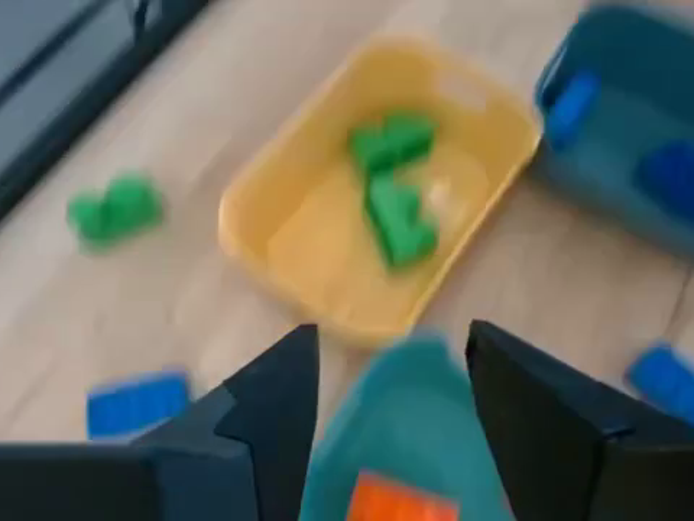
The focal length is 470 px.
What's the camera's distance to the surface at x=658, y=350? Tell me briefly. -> The camera is 324 millimeters from the surface at x=658, y=350.
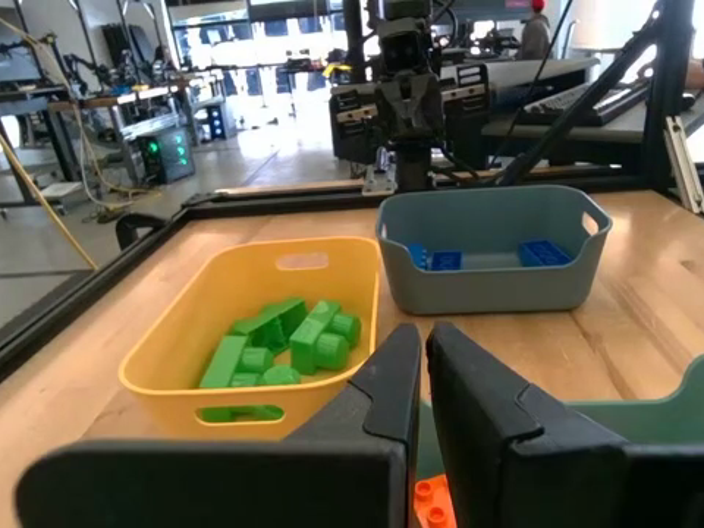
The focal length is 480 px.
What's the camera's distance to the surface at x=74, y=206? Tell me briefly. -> The camera is 4242 millimeters from the surface at x=74, y=206.
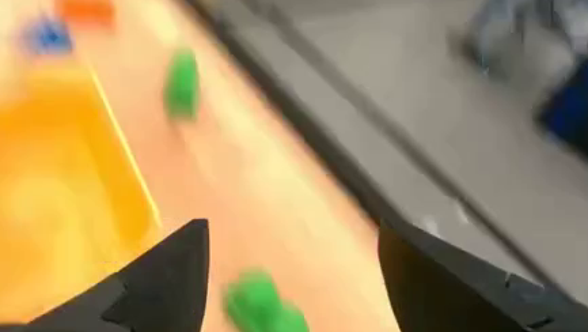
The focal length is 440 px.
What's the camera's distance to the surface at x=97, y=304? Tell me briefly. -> The camera is 61 millimeters from the surface at x=97, y=304.
